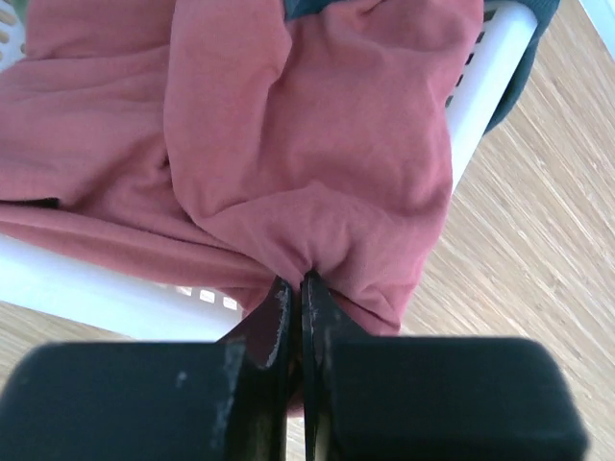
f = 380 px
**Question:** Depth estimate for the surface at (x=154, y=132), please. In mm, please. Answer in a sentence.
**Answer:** Judging by eye, the surface at (x=154, y=132) is 150 mm from the camera.

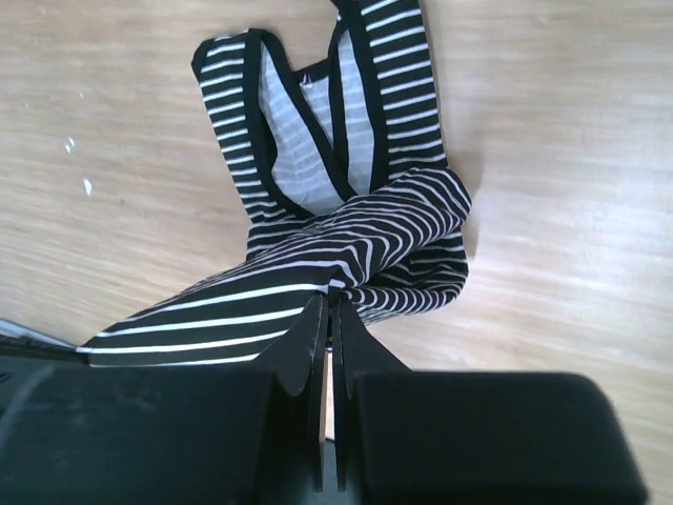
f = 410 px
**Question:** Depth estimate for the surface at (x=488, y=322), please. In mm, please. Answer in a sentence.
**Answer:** Judging by eye, the surface at (x=488, y=322) is 304 mm from the camera.

